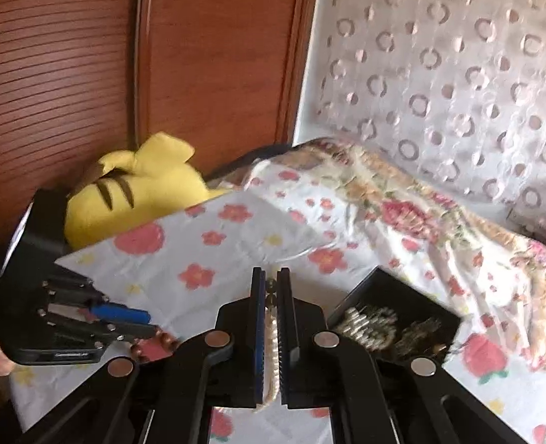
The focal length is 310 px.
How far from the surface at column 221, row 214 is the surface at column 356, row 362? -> about 451 millimetres
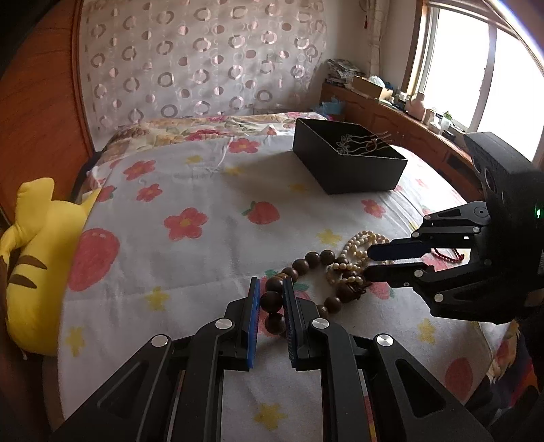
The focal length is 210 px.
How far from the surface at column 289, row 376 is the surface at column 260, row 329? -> about 40 millimetres
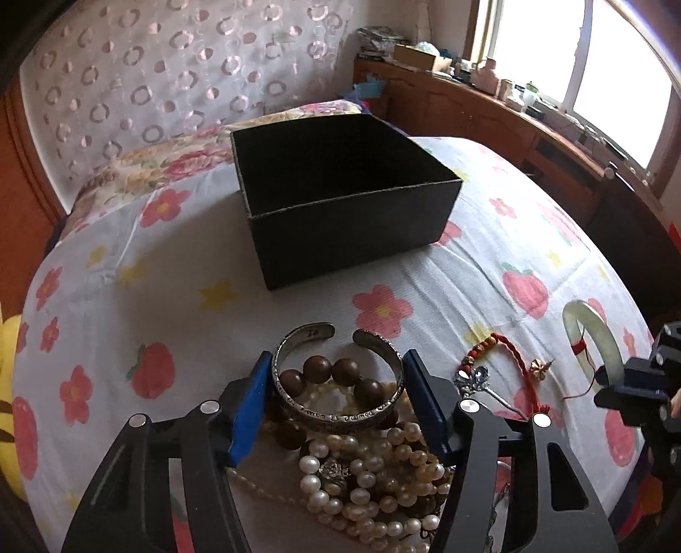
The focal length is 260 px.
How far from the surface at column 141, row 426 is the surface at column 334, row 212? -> about 119 millimetres
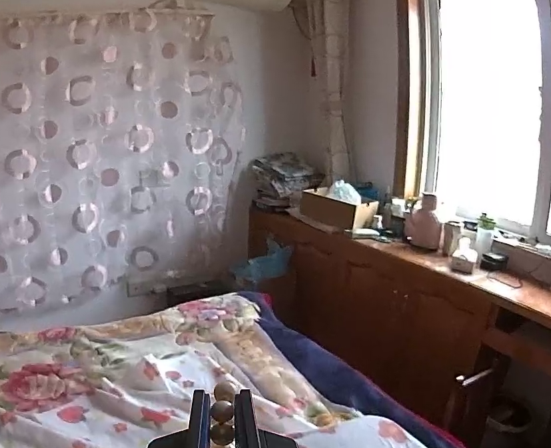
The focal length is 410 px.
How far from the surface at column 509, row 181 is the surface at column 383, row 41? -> about 978 millimetres
